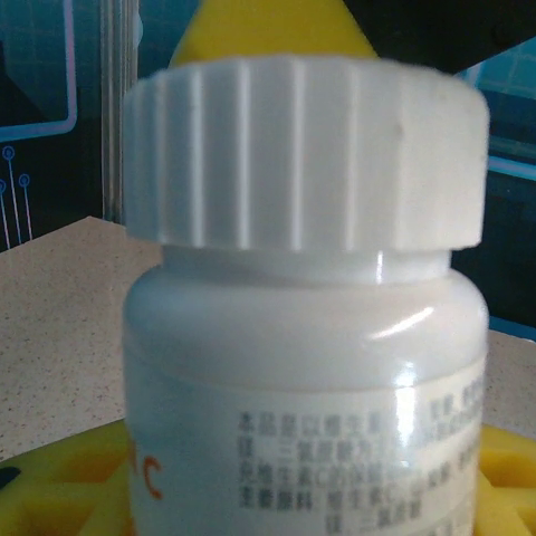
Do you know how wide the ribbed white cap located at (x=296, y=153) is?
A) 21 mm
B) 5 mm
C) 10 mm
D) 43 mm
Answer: A
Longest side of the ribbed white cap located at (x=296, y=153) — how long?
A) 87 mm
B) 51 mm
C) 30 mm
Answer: B
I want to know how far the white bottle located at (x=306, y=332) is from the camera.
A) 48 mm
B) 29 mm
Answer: A
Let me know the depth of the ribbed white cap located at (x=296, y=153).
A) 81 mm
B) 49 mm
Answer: B
